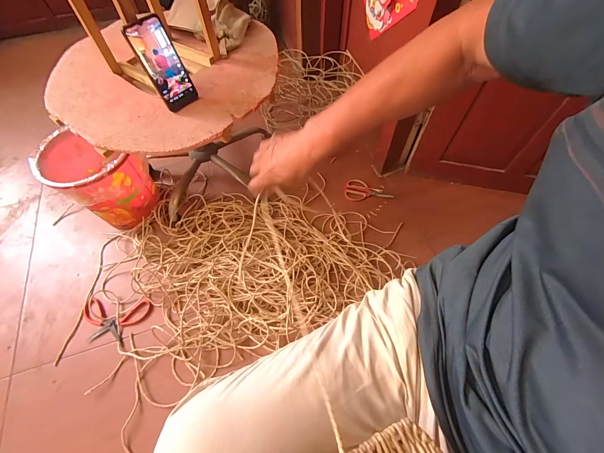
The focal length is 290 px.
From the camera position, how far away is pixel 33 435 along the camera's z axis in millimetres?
665

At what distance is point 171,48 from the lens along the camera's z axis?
567mm

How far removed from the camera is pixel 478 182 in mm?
979

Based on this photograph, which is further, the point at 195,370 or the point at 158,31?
the point at 195,370

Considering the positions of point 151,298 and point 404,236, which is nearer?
point 151,298

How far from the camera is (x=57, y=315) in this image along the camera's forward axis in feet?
2.594

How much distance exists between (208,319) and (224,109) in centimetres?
53.1

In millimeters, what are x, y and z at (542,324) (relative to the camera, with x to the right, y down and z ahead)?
(190, 77, 226)

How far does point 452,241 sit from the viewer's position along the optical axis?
2.958ft

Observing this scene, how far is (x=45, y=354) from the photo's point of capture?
29.54 inches

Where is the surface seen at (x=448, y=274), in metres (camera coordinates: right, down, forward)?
(0.181, 0.060, 0.353)

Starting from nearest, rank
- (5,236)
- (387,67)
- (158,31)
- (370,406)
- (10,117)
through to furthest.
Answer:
(370,406)
(387,67)
(158,31)
(5,236)
(10,117)

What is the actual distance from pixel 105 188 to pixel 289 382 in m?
0.734

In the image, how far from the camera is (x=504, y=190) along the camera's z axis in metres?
0.970

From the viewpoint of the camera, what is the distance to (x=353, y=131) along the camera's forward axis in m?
0.406

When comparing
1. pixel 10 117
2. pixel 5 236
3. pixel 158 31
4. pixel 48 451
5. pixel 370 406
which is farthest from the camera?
pixel 10 117

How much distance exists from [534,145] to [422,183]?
325 millimetres

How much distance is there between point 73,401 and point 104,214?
489 mm

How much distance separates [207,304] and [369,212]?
57.4 centimetres

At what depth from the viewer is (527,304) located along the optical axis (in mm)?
237

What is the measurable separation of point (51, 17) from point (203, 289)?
1.717 metres

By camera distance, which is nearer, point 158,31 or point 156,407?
point 158,31

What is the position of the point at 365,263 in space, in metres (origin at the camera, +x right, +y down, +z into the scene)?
(0.183, 0.106, 0.818)
